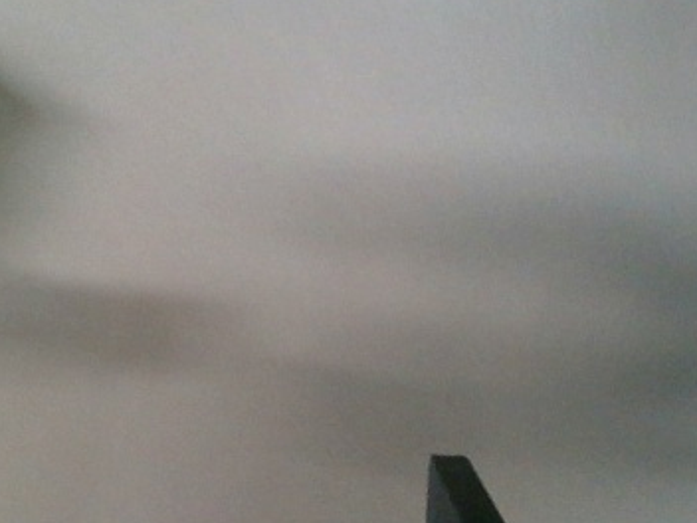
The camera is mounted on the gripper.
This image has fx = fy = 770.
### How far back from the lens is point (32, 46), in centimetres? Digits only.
21.7

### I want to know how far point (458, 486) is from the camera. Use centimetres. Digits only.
14.2

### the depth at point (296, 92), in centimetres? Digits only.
23.8

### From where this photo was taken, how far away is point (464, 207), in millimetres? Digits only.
262

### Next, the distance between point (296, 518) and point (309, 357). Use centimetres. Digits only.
6.5

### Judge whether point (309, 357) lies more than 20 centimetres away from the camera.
yes

